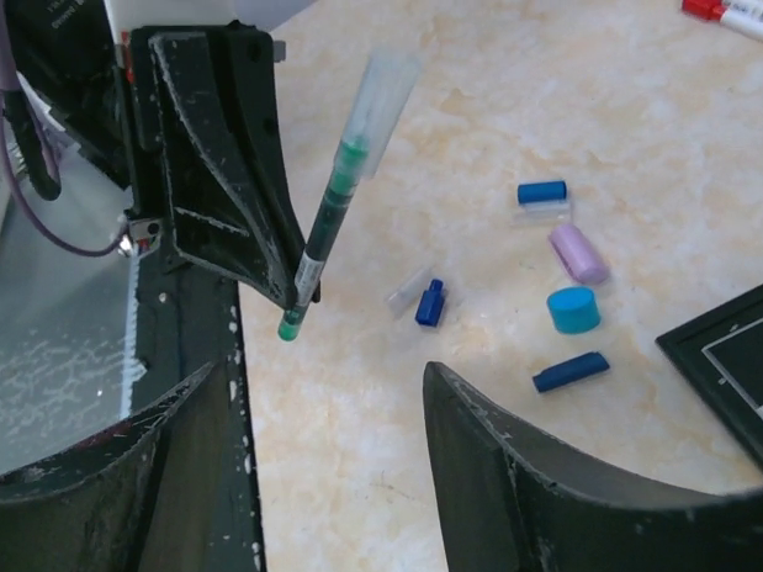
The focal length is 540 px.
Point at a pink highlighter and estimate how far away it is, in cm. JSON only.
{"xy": [581, 259], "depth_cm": 32.2}
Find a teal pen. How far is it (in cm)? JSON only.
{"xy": [392, 68], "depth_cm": 15.1}
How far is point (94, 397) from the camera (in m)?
0.499
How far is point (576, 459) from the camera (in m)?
0.084
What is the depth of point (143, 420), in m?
0.099
